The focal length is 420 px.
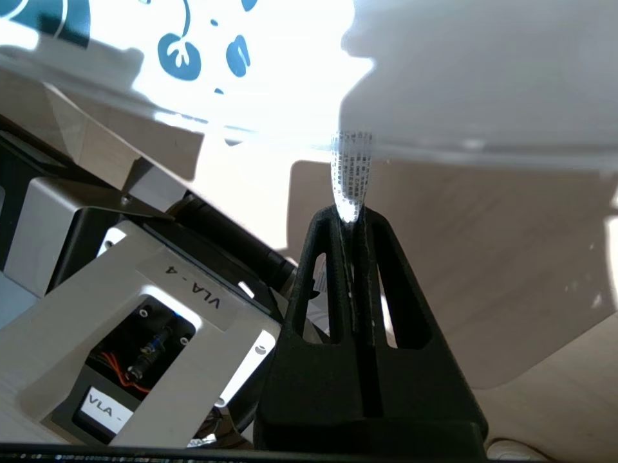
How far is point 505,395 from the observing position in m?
1.117

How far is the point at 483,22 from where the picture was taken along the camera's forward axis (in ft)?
0.412

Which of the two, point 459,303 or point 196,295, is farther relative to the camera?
point 196,295

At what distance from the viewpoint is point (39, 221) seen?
41.0 cm

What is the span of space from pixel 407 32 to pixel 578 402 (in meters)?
1.246

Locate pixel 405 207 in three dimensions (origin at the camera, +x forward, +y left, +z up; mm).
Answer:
(164, -38, 10)

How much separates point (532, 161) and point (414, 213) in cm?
4.5

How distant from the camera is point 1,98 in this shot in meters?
1.149

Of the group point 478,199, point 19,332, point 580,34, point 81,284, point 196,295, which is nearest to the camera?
point 580,34

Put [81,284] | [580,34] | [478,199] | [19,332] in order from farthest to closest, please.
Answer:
[81,284] → [19,332] → [478,199] → [580,34]

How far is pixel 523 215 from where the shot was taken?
6.00 inches

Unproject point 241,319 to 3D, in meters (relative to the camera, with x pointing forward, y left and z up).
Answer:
(0.397, 0.064, -0.084)

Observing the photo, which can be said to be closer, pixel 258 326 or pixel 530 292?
pixel 530 292

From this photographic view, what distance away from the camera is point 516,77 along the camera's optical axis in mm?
132

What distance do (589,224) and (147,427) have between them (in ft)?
0.911

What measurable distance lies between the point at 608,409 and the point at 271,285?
104.8 centimetres

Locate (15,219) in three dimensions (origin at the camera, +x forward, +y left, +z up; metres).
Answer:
(0.423, 0.298, 0.012)

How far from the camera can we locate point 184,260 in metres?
0.416

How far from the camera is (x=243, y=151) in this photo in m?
0.174

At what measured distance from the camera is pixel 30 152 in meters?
0.405

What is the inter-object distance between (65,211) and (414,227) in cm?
35.9

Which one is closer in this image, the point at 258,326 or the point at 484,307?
the point at 484,307

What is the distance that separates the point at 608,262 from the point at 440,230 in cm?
6.1
